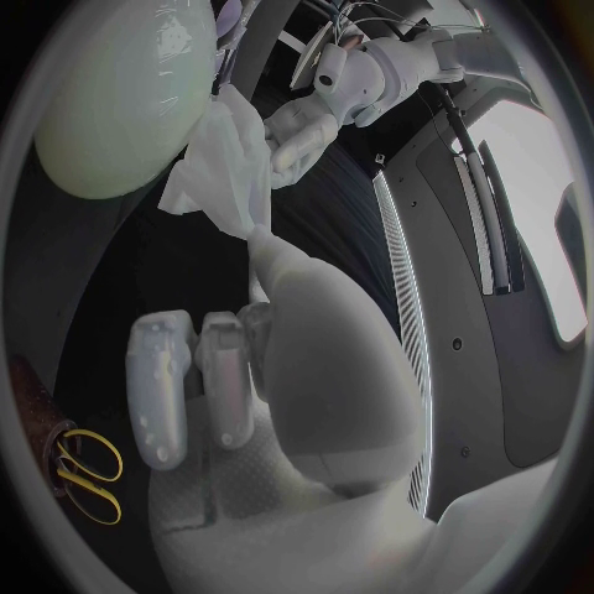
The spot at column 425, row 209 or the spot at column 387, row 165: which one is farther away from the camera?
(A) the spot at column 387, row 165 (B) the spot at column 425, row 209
A
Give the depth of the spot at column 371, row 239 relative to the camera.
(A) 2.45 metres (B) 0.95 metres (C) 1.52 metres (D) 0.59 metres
C
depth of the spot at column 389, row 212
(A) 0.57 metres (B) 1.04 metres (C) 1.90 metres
C
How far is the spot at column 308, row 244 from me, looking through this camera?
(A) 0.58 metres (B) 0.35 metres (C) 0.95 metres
C
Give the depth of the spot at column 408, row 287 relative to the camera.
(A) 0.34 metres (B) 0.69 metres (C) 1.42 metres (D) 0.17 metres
C
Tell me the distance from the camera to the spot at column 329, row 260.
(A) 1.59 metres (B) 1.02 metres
B
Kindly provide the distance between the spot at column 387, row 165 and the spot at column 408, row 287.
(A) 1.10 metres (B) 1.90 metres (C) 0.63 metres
B
